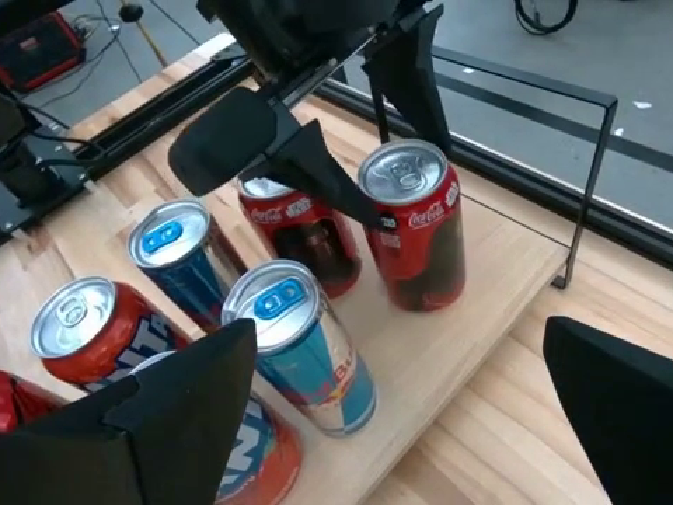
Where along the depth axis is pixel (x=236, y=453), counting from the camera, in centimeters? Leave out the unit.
23.2
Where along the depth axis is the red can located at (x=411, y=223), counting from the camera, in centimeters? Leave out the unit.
26.5
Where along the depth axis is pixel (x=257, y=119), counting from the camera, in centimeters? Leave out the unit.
20.3
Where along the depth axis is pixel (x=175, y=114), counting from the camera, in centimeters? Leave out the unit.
69.5
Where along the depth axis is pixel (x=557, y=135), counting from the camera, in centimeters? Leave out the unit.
163.1
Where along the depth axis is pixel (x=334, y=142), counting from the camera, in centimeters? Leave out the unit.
57.8
